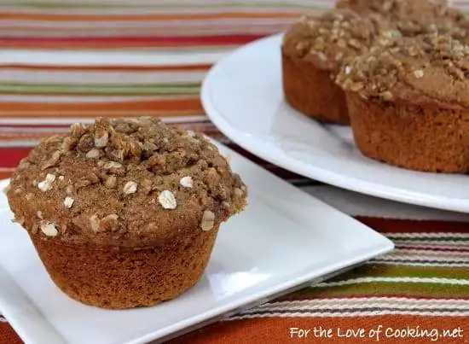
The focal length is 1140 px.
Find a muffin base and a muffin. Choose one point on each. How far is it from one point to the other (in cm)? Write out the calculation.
Muffin base: pixel (125, 270), depth: about 39.4 cm
Muffin: pixel (125, 208), depth: about 38.2 cm
Gap across the image: about 2.2 cm
Depth gap = 39.4 - 38.2 = 1.2 cm
Straight-line distance = sqrt(gap across the image^2 + depth gap^2) = sqrt(2.2^2 + 1.2^2) = 2.5 cm
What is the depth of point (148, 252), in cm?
39.2
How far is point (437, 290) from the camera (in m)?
0.409
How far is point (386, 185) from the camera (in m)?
0.454
